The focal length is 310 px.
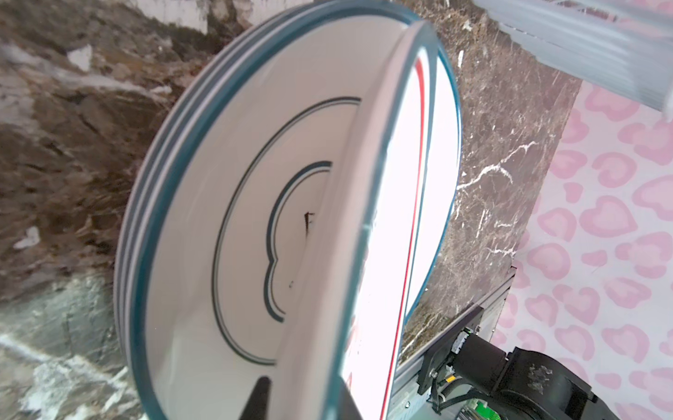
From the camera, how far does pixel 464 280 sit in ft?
1.500

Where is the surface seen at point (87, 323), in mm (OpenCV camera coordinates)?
(-90, 39, 103)

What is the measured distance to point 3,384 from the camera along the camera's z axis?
0.088m

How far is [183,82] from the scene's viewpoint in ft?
0.342

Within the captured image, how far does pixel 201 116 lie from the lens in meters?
0.086

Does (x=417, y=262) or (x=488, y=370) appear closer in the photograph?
(x=417, y=262)

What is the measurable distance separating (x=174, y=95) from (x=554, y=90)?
20.67 inches

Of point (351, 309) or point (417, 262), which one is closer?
point (351, 309)

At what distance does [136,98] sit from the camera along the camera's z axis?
0.310 feet

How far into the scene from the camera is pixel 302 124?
0.120 meters

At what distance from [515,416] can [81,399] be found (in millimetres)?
466

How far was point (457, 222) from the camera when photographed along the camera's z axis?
356mm

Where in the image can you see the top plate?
[352, 208]

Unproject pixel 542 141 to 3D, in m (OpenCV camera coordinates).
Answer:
(0.307, -0.097, 0.517)

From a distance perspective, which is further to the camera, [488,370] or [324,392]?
[488,370]

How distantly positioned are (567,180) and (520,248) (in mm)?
158

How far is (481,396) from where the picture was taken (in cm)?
45.2

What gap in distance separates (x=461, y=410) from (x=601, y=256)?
0.435 m
